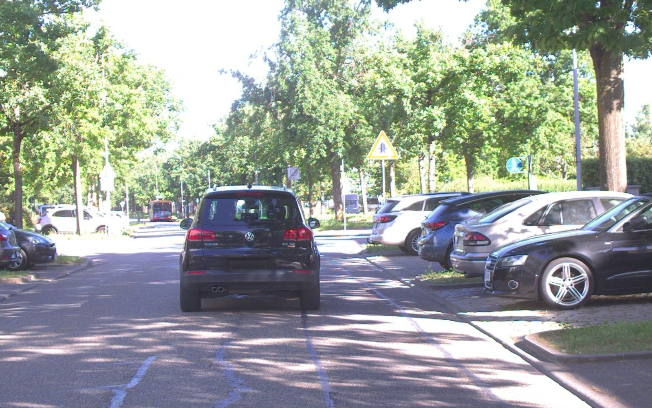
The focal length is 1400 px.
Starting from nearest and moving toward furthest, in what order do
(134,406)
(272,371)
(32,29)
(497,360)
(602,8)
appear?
1. (134,406)
2. (272,371)
3. (497,360)
4. (602,8)
5. (32,29)

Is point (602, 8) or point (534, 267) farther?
point (602, 8)

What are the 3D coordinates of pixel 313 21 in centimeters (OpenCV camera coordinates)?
(-57, -825, 6341)

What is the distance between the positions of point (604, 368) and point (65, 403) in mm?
4530

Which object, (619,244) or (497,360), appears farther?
(619,244)

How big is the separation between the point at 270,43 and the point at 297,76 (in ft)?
6.92

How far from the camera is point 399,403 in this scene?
33.6ft

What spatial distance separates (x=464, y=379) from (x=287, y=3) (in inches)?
2092

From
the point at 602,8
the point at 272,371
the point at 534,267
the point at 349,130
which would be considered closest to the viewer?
the point at 272,371

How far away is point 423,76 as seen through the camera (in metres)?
36.7

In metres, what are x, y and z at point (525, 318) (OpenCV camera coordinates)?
(2.39, 1.35, 16.68)

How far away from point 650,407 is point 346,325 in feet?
22.6

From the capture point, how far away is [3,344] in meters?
15.6

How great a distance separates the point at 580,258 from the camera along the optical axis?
685 inches

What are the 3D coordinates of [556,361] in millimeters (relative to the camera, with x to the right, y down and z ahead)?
(2100, 1423, 12752)

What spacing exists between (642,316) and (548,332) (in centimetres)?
160

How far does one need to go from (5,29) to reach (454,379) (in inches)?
922

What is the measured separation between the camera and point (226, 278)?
1731 centimetres

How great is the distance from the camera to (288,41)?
63446 millimetres

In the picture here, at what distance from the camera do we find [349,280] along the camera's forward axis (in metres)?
25.0

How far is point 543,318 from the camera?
649 inches

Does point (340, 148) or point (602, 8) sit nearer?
point (602, 8)

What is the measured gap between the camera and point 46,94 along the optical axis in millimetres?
36535
